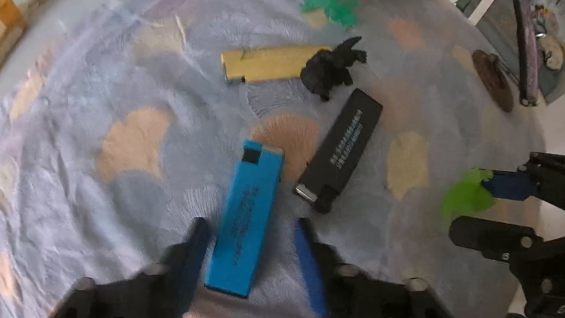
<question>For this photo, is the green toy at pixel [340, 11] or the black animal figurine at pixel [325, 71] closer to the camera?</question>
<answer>the black animal figurine</answer>
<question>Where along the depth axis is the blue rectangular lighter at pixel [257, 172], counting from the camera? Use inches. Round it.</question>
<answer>5 inches, roughly.</answer>
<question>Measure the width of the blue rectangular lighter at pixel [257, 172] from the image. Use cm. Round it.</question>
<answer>About 2 centimetres across.</answer>
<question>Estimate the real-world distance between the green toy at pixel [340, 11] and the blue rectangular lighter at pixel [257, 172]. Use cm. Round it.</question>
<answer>About 15 centimetres.</answer>
